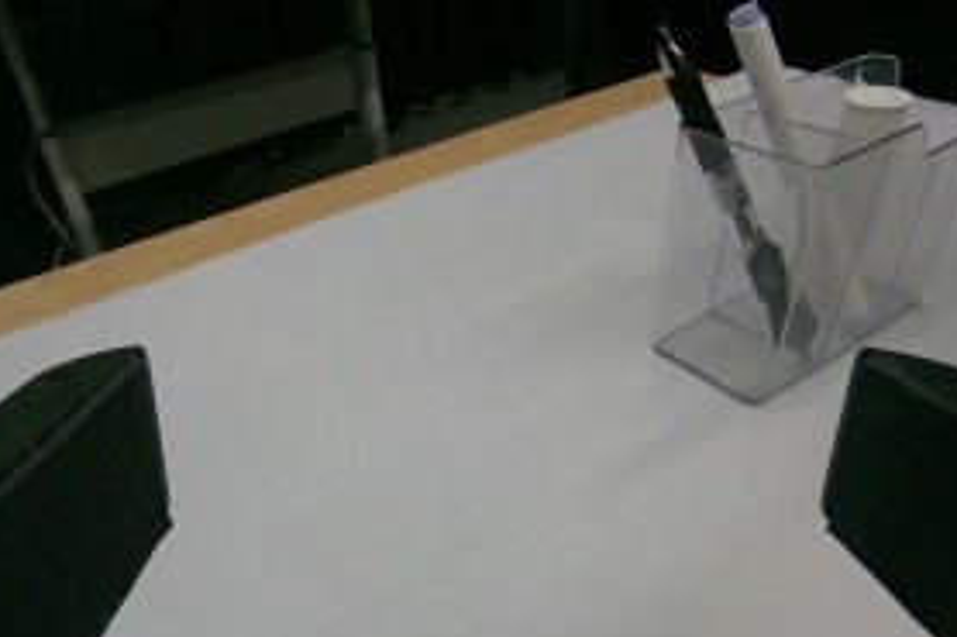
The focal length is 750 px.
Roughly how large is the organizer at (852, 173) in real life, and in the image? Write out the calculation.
True size ≈ 16.3 cm
Opposite edges: (721, 386), (872, 58)
Size in the image = sqrt((872 - 721)^2 + (386 - 58)^2) = 361 px
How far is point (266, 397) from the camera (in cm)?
33.5
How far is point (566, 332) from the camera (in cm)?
35.8
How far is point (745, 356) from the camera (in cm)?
30.3
